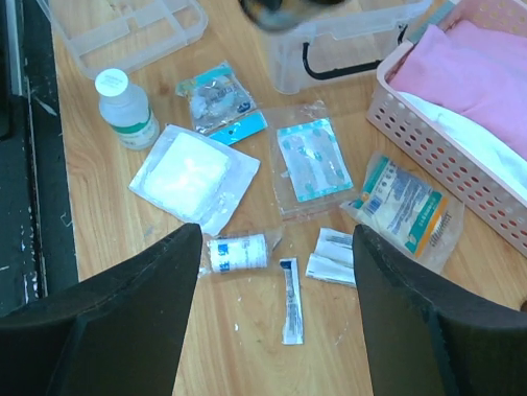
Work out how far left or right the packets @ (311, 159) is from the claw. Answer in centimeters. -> 2.7 cm right
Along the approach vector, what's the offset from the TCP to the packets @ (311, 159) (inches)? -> 9.1 in
